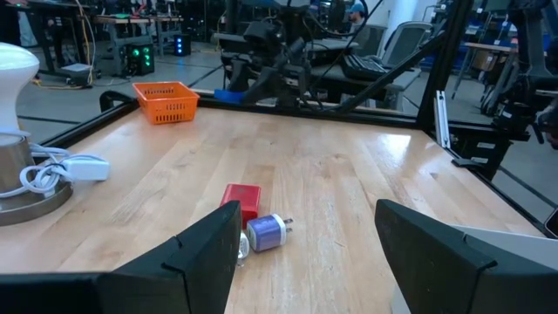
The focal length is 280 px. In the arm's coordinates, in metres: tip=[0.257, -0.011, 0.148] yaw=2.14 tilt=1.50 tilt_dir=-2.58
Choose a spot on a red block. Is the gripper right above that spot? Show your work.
Red block: pixel (239, 192)
Where the gripper would land: below the picture
Offset right in the picture ≈ -0.050 m
Offset up in the picture ≈ 0.209 m
Picture right, in the arm's axes = (cos(yaw), sin(yaw)) = (cos(2.14), sin(2.14)) = (-0.539, 0.842)
Picture up, in the arm's axes = (-sin(yaw), cos(yaw)) = (-0.842, -0.539)
Move = offset right * picture right + offset up * picture up = -0.050 * (-0.539, 0.842) + 0.209 * (-0.842, -0.539) = (-0.149, -0.155) m
Goal = tip + move = (0.257, -0.011) + (-0.149, -0.155) = (0.108, -0.166) m
Distance to move = sqrt((-0.149)^2 + (-0.155)^2) = 0.215 m
Lined up (within 0.02 m)? 0.215 >= 0.02, so no
